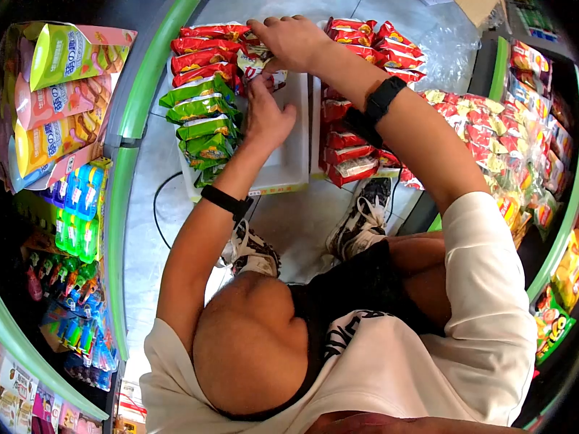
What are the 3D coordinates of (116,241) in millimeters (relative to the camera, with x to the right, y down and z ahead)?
(-359, 53, 359)

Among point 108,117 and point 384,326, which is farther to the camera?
point 108,117

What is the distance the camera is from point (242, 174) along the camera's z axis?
328 millimetres

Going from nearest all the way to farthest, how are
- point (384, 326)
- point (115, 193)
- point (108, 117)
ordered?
point (384, 326)
point (108, 117)
point (115, 193)

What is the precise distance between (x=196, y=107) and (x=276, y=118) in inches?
5.03

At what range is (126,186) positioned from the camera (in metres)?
0.319

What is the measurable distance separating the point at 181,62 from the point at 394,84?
11.51 inches

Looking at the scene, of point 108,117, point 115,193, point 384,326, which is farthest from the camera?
point 115,193

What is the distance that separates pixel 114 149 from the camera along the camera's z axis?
26.6 cm

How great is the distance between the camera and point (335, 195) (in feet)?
1.980

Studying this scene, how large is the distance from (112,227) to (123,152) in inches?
6.27

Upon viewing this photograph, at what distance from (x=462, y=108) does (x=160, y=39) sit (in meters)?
0.662

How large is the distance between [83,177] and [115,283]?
0.311 meters

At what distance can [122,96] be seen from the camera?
0.222 m

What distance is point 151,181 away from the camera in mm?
468

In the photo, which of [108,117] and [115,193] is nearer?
[108,117]

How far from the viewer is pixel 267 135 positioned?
1.091 feet

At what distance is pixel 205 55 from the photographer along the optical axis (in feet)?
0.813

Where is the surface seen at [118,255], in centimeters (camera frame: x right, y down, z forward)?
(-37.5, 8.8, 37.9)

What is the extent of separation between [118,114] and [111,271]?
1.134 ft

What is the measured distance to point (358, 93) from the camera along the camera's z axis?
9.13 inches

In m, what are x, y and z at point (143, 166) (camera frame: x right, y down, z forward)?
(-0.346, -0.121, 0.437)
